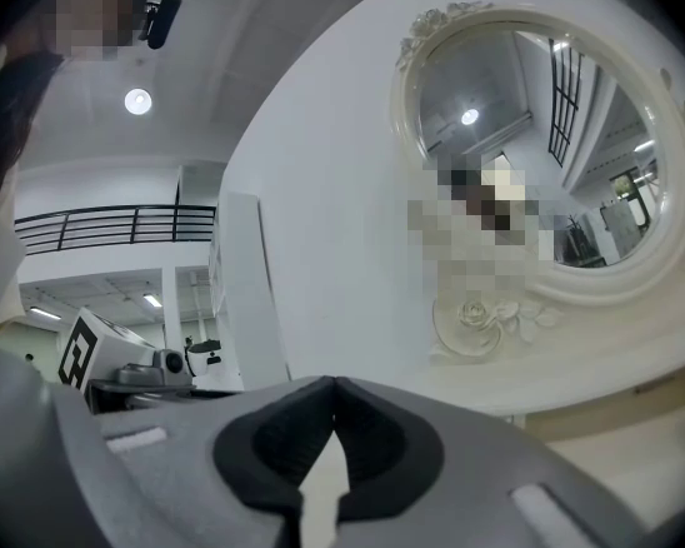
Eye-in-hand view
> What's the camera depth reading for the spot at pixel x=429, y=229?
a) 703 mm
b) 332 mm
b)
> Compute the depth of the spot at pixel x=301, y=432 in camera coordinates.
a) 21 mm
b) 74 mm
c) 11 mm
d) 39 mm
b)
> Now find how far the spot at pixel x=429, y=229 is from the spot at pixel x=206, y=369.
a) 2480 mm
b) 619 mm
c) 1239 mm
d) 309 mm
a)
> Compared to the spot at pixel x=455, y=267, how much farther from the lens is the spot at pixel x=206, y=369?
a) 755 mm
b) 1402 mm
b)
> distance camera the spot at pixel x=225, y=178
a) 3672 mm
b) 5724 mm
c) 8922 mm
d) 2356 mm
d)
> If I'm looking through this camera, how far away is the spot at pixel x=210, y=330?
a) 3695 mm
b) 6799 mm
a)
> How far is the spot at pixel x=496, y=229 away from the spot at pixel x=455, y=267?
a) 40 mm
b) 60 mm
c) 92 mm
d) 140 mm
c)
